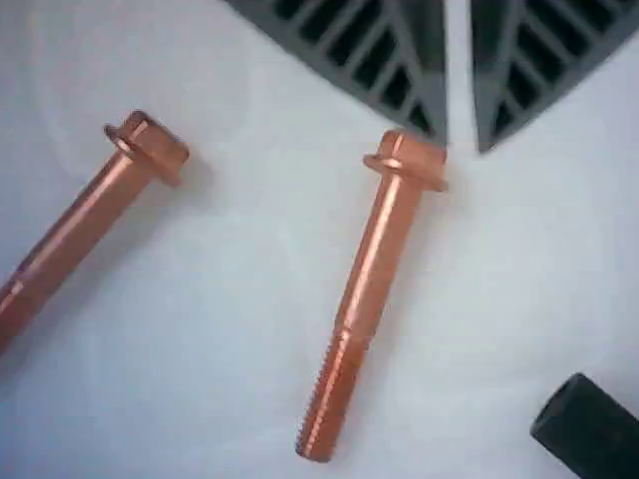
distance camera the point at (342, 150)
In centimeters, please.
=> 23.0
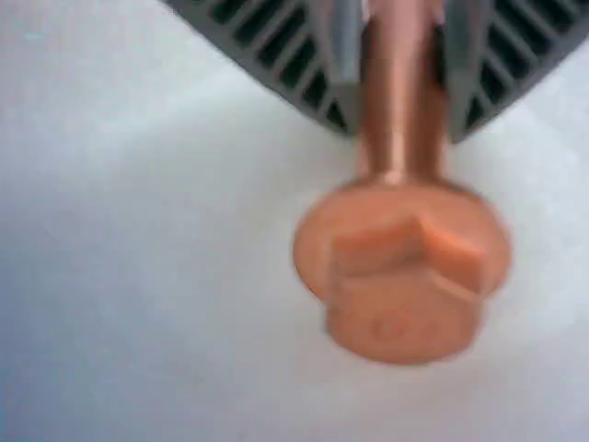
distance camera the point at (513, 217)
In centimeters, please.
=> 12.2
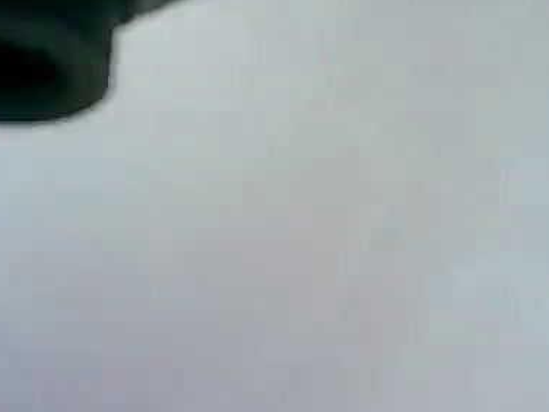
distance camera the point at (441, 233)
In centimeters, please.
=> 22.4
